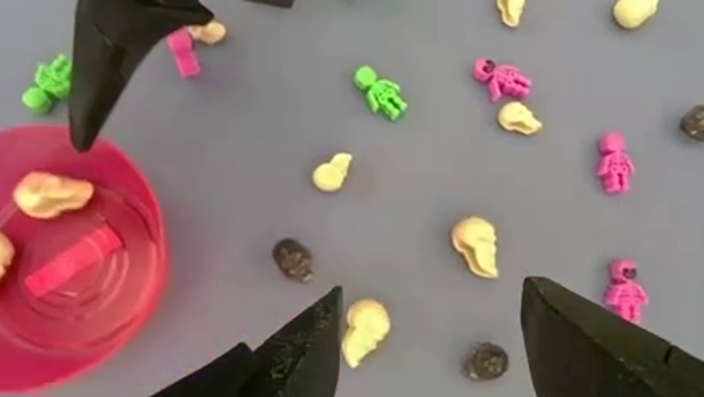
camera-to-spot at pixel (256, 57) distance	309 mm
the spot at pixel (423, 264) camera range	285 mm
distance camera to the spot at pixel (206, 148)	294 mm
